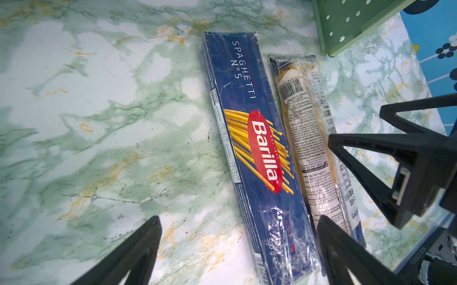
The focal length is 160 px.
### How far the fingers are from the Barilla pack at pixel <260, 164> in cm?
approx 7.9cm

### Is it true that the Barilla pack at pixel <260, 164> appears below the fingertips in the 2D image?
no

